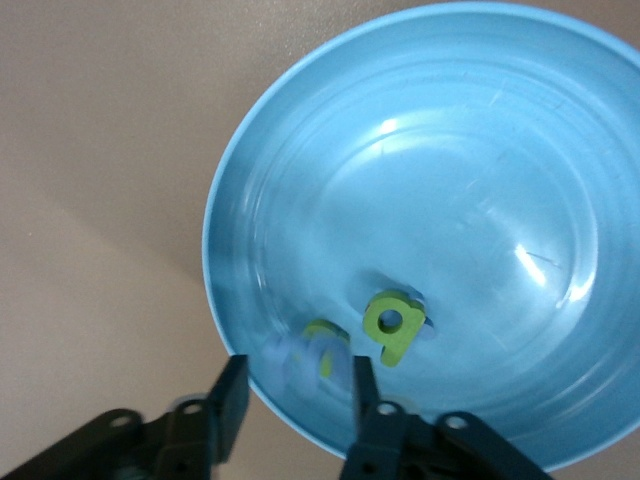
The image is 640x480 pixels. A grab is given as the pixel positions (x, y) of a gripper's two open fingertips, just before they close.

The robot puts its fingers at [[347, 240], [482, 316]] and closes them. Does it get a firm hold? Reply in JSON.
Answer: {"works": false, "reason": "slips"}

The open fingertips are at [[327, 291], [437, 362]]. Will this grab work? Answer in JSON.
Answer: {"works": true}

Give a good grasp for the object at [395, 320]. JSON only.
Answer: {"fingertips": [[343, 294], [433, 341]]}

